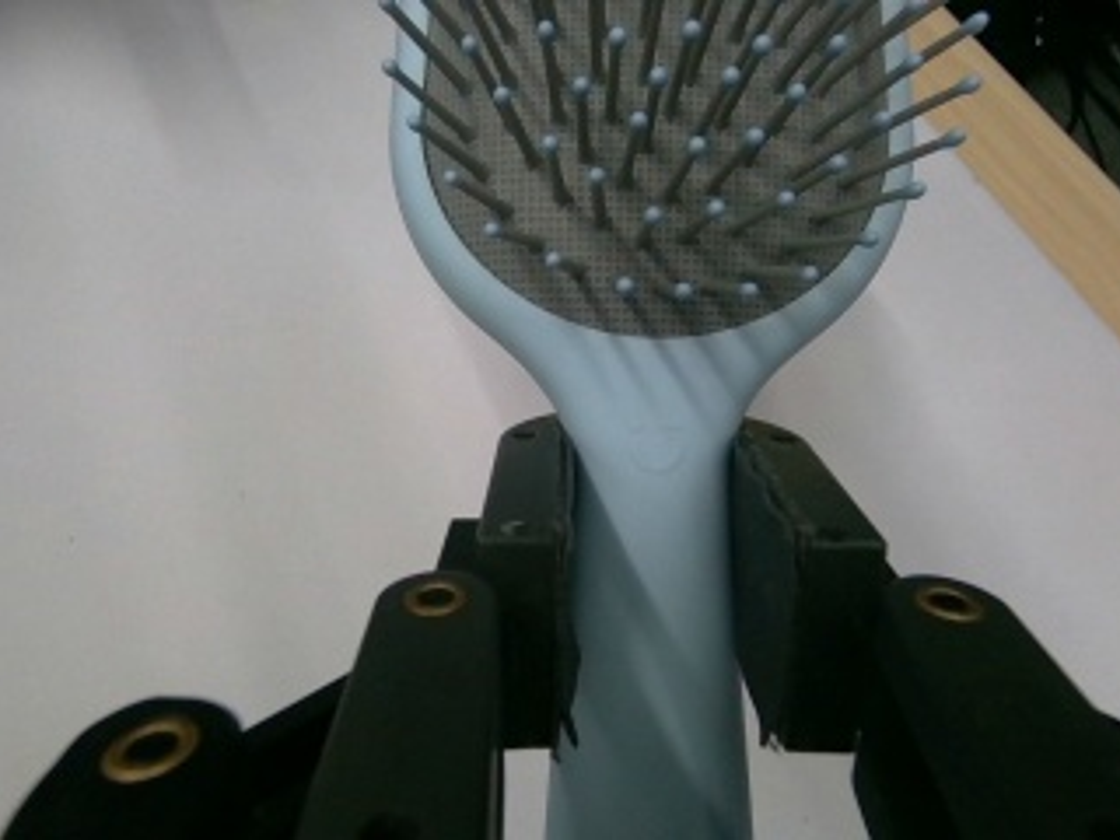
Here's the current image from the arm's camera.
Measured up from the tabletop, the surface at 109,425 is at 0.0 cm.
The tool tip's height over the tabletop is 17.4 cm.
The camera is 27.8 cm above the tabletop.
